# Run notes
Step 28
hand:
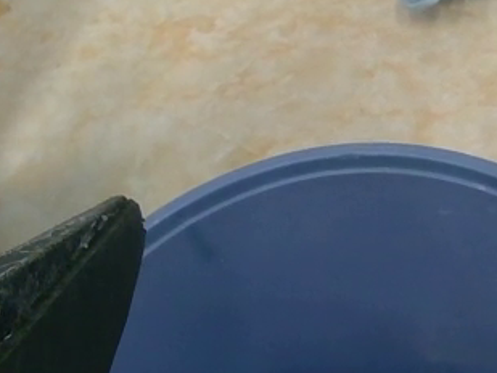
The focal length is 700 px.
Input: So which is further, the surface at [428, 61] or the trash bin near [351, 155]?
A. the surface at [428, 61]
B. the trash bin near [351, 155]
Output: A.
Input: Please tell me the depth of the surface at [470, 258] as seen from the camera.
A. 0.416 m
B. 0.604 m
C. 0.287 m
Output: C.
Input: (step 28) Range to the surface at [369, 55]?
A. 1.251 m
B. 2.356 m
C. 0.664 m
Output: C.
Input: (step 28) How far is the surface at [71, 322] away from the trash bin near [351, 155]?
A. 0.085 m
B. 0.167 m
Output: B.
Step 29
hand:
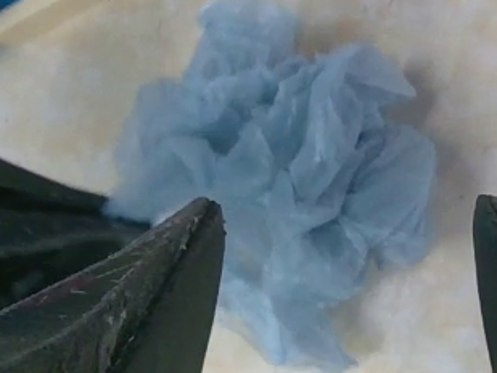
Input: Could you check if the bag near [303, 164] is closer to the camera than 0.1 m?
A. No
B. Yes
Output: A.
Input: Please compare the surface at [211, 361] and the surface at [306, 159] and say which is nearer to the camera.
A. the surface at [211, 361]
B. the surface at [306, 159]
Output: B.
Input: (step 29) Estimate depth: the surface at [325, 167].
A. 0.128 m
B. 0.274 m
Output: B.
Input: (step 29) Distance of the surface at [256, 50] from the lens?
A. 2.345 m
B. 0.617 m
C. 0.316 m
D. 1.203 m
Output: C.
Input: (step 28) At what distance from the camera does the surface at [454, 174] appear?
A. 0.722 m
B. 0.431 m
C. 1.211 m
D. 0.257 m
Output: D.
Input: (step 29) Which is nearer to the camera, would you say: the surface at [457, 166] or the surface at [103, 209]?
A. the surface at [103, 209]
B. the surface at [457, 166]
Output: A.
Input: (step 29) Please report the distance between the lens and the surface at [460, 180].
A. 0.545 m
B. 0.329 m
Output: B.
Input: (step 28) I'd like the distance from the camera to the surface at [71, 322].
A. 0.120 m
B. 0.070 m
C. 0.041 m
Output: A.
